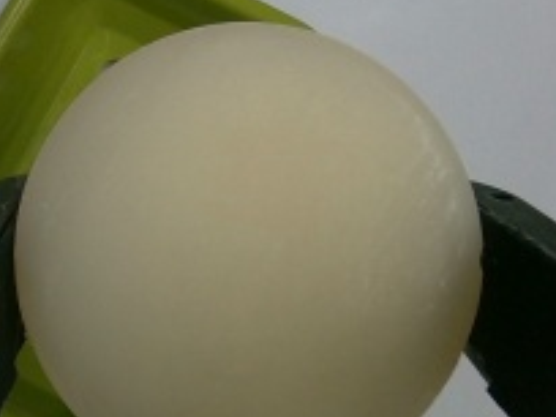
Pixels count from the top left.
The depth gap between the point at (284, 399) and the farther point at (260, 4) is 88 mm.
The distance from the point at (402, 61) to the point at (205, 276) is 158 mm.
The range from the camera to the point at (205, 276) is 73 mm.
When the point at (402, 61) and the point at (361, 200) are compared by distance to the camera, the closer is the point at (361, 200).
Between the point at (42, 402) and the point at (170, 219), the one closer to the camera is the point at (170, 219).
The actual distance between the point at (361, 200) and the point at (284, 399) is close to 27 mm.
